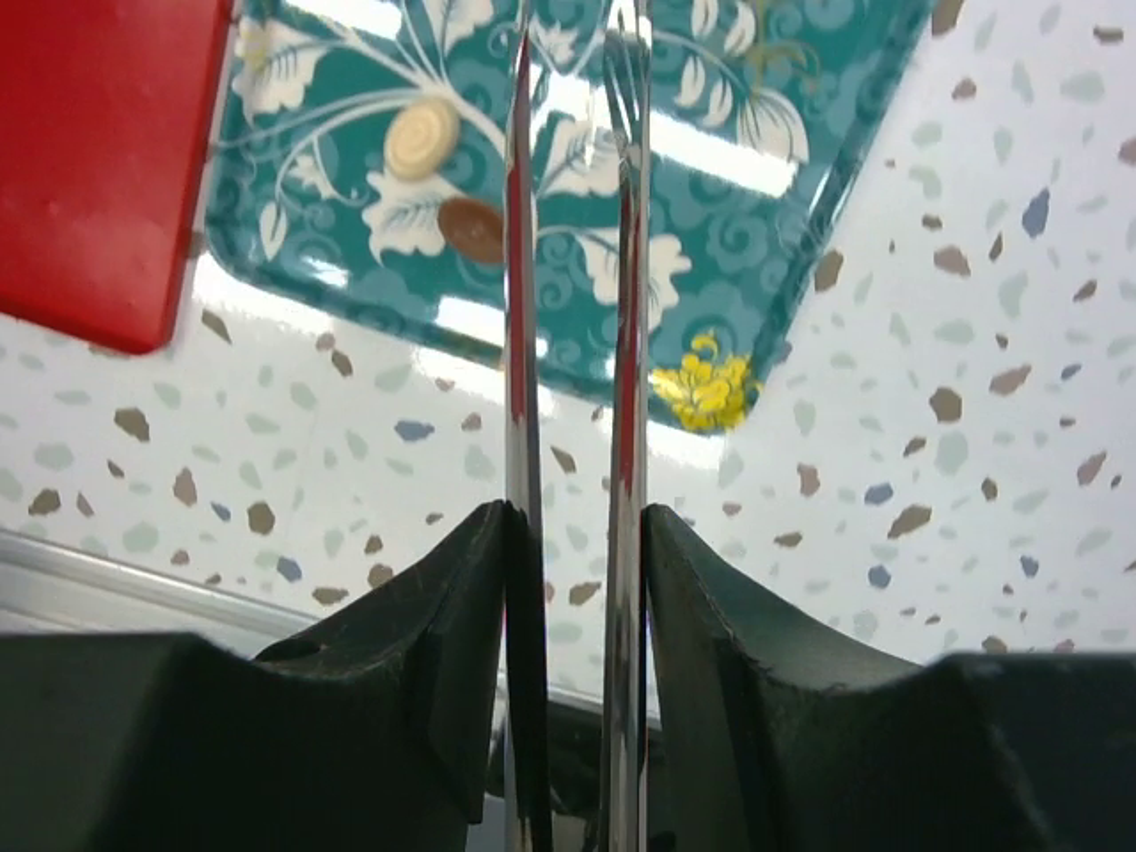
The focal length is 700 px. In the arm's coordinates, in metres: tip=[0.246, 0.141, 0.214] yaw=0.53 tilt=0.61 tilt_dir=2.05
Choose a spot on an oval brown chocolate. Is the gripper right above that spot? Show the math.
Oval brown chocolate: pixel (471, 226)
Spot straight below the gripper: (566, 364)
Error right in the picture ≈ -0.041 m
Error up in the picture ≈ 0.065 m
Picture right, in the arm's axes = (cos(yaw), sin(yaw)) = (cos(0.53), sin(0.53)) = (0.863, 0.506)
Picture up, in the arm's axes = (-sin(yaw), cos(yaw)) = (-0.506, 0.863)
Move = error right * picture right + error up * picture up = -0.041 * (0.863, 0.506) + 0.065 * (-0.506, 0.863) = (-0.068, 0.035) m
Goal = tip + move = (0.246, 0.141) + (-0.068, 0.035) = (0.178, 0.176) m
Length of the move = sqrt((-0.068)^2 + 0.035^2) = 0.076 m
Lined up (within 0.02 m)? 0.076 >= 0.02, so no
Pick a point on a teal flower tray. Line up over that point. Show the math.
Teal flower tray: pixel (771, 89)
Spot straight below the gripper: (566, 364)
Error right in the picture ≈ 0.092 m
Error up in the picture ≈ 0.123 m
Picture right, in the arm's axes = (cos(yaw), sin(yaw)) = (cos(0.53), sin(0.53)) = (0.863, 0.506)
Picture up, in the arm's axes = (-sin(yaw), cos(yaw)) = (-0.506, 0.863)
Move = error right * picture right + error up * picture up = 0.092 * (0.863, 0.506) + 0.123 * (-0.506, 0.863) = (0.017, 0.153) m
Goal = tip + move = (0.246, 0.141) + (0.017, 0.153) = (0.263, 0.294) m
Length of the move = sqrt(0.017^2 + 0.153^2) = 0.154 m
Lined up before moving (within 0.02 m)? 0.154 >= 0.02, so no
